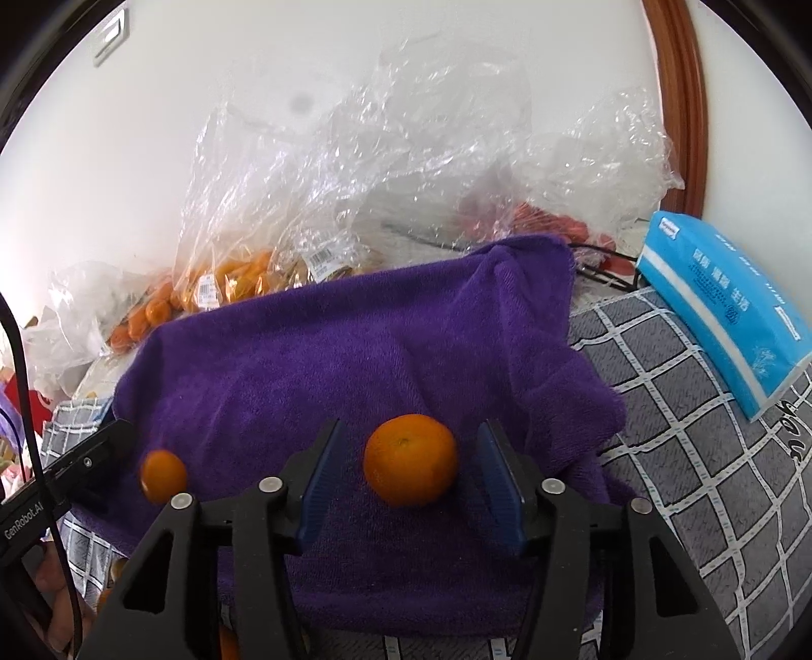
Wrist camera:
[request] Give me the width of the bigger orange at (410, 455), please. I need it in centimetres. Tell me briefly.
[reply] 3.8 centimeters
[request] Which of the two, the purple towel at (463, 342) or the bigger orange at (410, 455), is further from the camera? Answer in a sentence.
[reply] That would be the purple towel.
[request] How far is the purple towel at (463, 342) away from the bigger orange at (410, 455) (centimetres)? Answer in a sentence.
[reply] They're about 9.3 centimeters apart.
